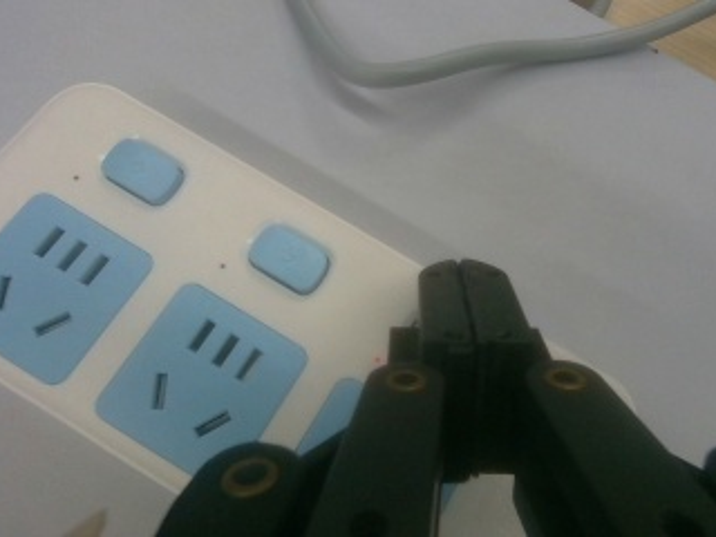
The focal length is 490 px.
Distance, the power strip seen at (173, 303) to the small blue switch seen at (142, 168)? Tell me briefly.
The distance is about 3.4cm.
how long is the small blue switch seen at (142, 168) actually, not in the image
Tell me briefly.
I'd guess 1.9cm.
Grasp planning: width of the small blue switch seen at (142, 168)? Tell me briefly.
I'd put it at 1.2cm.
